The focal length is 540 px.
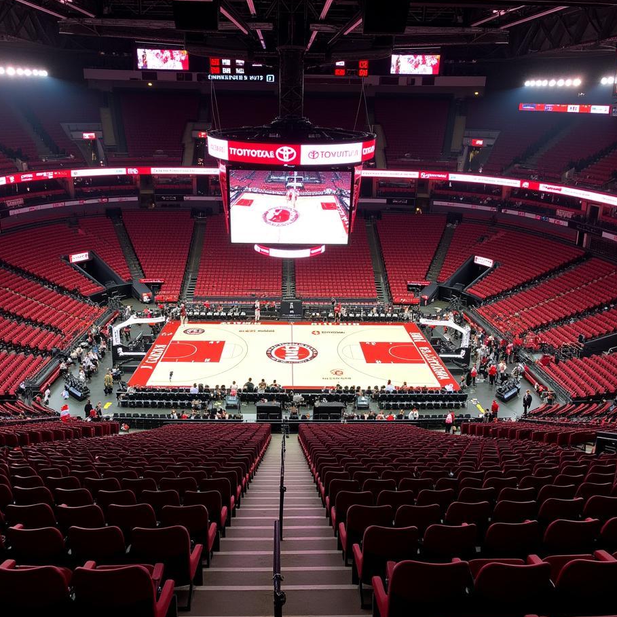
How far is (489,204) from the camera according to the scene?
4678cm

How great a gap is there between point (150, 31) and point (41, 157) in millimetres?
23464

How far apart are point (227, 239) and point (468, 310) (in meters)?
21.3

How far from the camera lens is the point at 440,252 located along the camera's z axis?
4715 cm

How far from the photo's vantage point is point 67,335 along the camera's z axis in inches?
1317

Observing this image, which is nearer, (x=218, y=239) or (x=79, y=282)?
(x=79, y=282)

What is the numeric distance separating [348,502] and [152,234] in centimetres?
4332

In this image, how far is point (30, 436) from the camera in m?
14.9

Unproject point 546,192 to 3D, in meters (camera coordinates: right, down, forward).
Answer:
(18.04, -8.78, 41.13)

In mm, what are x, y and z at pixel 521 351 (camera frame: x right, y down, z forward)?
(13217, 2706, 33452)

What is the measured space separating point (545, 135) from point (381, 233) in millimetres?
16302

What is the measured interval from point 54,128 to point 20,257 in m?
14.8

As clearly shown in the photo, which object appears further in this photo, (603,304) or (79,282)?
(79,282)

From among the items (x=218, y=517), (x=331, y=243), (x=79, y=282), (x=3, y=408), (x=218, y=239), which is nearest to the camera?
(x=218, y=517)

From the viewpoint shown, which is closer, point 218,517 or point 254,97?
point 218,517

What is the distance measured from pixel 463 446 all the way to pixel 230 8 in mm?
14070

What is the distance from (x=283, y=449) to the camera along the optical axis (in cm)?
1285

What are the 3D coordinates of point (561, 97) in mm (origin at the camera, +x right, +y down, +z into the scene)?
(20571, -17193, 44451)

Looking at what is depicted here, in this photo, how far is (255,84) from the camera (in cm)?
4870

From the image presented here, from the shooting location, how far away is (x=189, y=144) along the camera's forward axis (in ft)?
162

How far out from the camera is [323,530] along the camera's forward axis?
812 centimetres

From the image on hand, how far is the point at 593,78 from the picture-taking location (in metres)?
40.3

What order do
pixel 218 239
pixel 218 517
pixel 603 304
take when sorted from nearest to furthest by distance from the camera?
pixel 218 517 → pixel 603 304 → pixel 218 239
